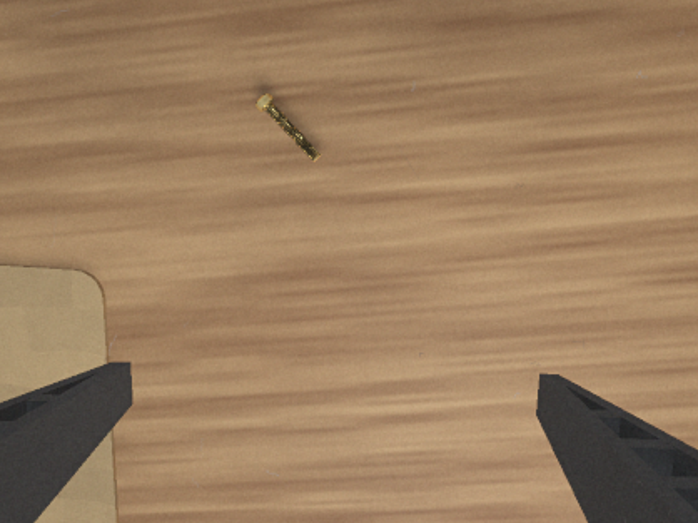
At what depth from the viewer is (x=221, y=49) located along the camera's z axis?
0.206 metres

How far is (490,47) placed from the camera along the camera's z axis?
19.5 centimetres

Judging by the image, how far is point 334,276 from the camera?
8.56 inches

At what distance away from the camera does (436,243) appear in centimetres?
21.0

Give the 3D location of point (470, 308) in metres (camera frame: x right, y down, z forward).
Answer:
(0.044, 0.017, 0.214)

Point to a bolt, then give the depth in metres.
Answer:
(286,126), 0.204 metres

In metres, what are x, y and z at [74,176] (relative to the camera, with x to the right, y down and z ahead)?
(-0.098, -0.030, 0.221)

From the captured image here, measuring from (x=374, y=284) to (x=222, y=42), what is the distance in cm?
9.7

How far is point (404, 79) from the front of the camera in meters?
0.201

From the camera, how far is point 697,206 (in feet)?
0.647

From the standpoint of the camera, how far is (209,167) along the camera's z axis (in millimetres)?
215

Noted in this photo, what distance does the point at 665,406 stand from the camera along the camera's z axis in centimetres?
21.2
